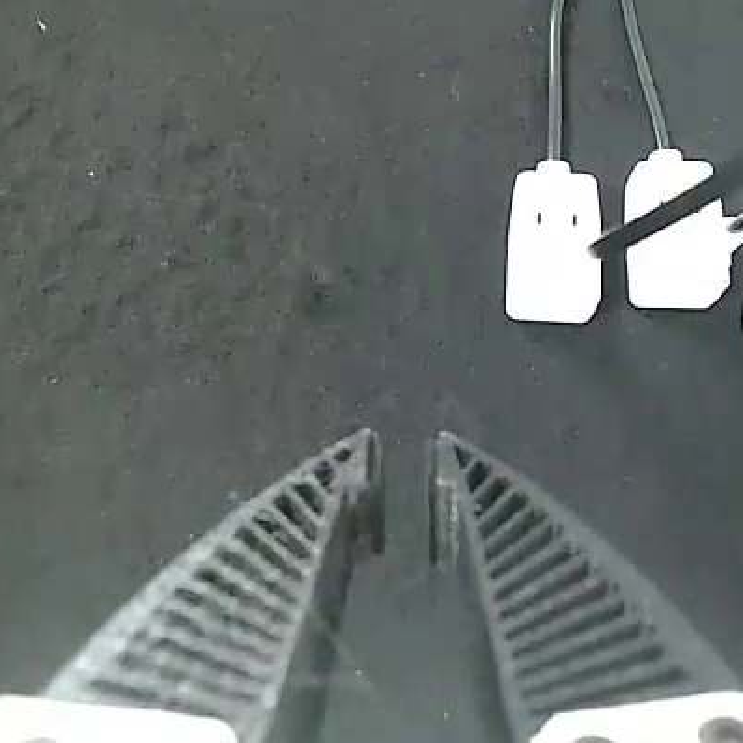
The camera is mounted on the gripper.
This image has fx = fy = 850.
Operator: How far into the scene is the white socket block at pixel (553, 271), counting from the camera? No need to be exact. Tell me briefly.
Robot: Estimated at 28 cm.
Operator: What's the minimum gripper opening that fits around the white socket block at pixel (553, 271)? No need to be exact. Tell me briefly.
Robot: About 3 cm, judging by the image.
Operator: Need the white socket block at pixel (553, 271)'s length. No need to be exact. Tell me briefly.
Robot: close to 6 cm
